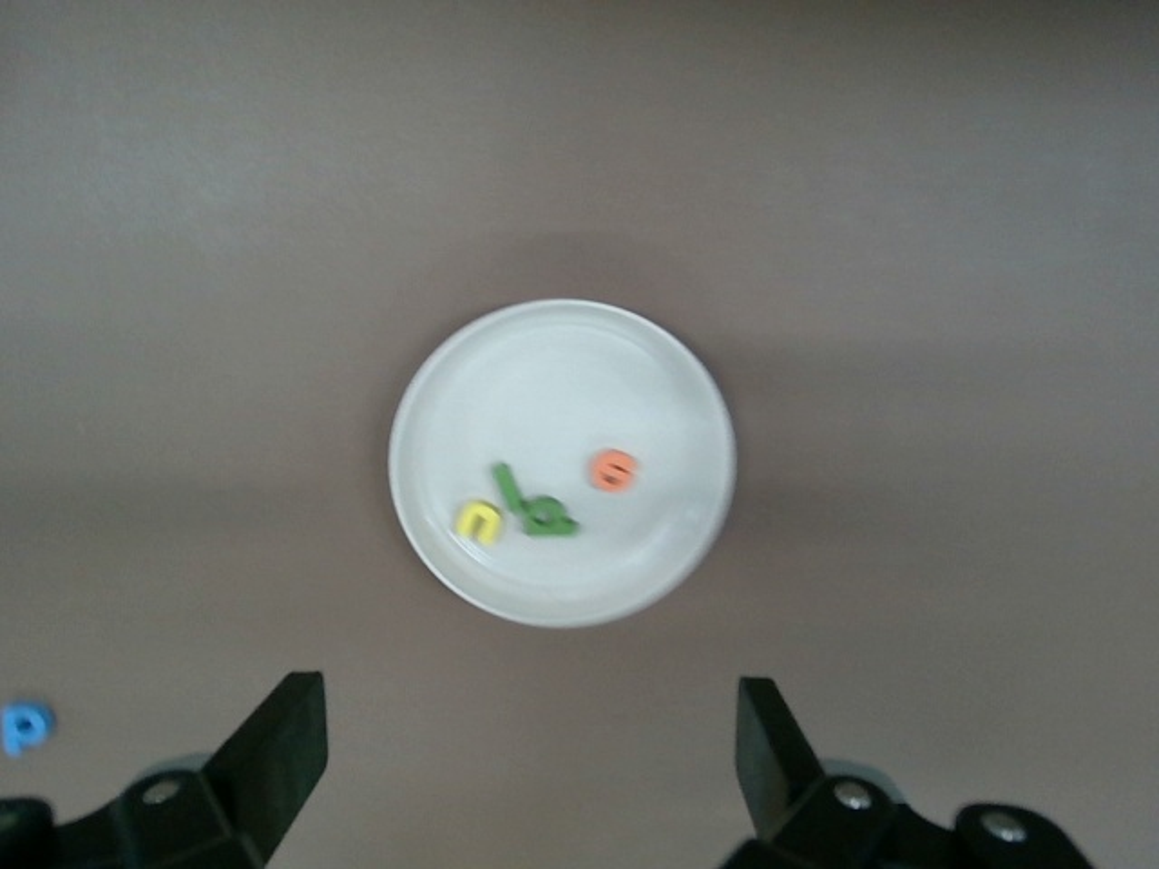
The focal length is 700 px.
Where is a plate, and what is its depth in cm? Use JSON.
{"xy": [565, 448], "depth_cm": 42.6}
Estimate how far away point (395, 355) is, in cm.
40.9
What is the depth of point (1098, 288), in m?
0.431
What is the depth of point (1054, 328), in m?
0.435
